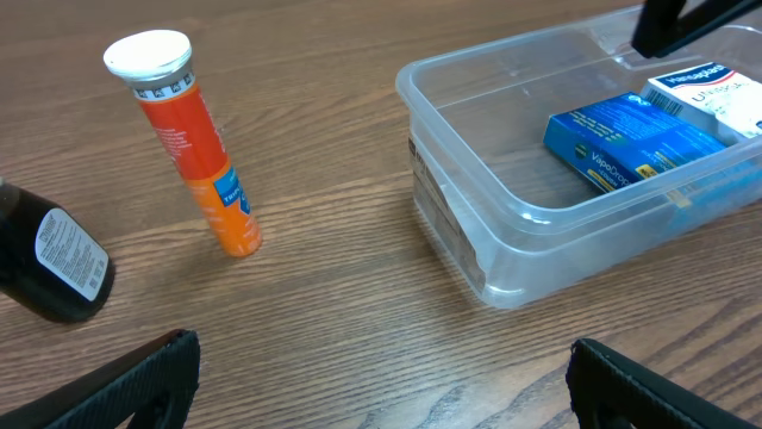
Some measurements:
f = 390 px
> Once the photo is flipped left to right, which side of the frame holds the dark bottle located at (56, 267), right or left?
right
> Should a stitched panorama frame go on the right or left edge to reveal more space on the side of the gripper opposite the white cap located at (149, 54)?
right
